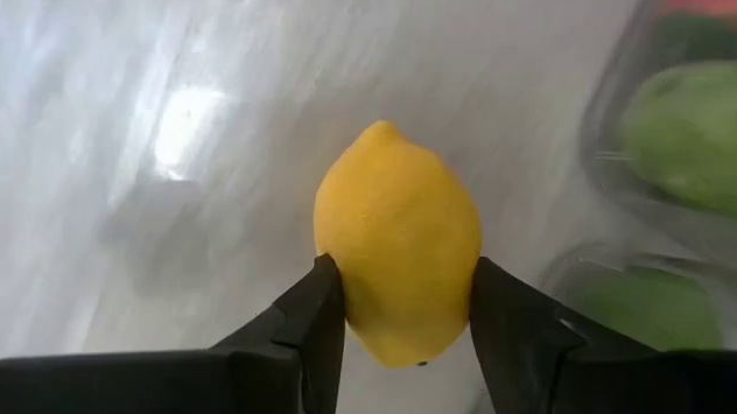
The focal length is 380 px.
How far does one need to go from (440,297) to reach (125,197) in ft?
0.342

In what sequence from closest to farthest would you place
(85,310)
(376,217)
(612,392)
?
(612,392)
(376,217)
(85,310)

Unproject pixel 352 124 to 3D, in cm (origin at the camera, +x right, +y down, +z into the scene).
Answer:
(-0.6, -3.0, 13.7)

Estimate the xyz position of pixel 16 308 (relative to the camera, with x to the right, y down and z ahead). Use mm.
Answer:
(-112, 32, 119)

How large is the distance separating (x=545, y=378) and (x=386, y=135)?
7.0cm

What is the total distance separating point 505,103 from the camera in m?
0.149

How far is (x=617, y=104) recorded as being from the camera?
0.532 feet

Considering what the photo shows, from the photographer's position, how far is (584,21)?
0.153 m

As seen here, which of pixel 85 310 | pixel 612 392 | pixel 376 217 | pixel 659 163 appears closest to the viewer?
pixel 612 392

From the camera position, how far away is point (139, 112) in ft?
0.393

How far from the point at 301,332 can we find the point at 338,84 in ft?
0.314

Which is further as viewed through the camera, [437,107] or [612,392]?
[437,107]

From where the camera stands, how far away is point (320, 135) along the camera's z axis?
0.442 ft

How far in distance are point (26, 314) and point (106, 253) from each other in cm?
3.0

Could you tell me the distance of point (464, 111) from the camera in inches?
5.74

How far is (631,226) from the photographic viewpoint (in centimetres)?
17.4

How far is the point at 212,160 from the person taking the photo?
0.127 metres

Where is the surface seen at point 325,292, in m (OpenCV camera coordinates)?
(-0.009, 0.018, 0.081)

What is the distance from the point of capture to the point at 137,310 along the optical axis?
128 mm

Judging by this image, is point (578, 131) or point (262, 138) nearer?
point (262, 138)

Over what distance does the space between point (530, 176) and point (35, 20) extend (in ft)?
0.574

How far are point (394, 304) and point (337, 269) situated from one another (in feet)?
0.055

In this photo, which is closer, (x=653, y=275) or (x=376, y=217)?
(x=376, y=217)
